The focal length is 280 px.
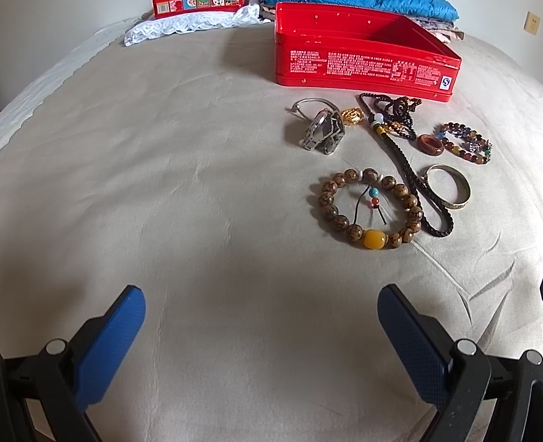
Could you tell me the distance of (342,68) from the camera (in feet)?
0.960

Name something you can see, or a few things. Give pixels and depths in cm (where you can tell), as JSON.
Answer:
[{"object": "black cord necklace", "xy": [412, 175]}, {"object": "multicoloured bead bracelet", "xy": [467, 143]}, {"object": "wooden bead bracelet", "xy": [366, 208]}, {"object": "open red tin box", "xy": [361, 50], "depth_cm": 27.1}, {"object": "silver bangle", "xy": [447, 186]}, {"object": "metal watch", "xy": [322, 132], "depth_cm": 23.9}]

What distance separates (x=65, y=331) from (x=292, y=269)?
0.531ft

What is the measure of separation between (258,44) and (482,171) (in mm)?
390

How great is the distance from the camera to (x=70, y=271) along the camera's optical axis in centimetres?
17.0

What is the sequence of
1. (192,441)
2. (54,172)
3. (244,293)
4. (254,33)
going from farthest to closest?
1. (254,33)
2. (54,172)
3. (244,293)
4. (192,441)

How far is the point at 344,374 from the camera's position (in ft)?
0.446

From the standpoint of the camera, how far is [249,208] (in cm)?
20.4

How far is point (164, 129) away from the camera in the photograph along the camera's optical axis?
26.6cm

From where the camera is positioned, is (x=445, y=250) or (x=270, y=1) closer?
(x=445, y=250)

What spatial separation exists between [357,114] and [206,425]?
11.42 inches

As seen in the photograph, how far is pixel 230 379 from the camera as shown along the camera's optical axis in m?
0.136

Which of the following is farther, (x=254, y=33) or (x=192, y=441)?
(x=254, y=33)

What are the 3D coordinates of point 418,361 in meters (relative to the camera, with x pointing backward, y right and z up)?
(-0.073, 0.047, -0.045)

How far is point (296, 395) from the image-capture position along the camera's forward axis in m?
0.130

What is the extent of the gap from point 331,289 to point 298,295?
0.067 feet

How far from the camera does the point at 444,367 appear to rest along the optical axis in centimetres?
6.0

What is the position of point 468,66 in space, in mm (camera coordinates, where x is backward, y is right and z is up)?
(-422, 422, 320)
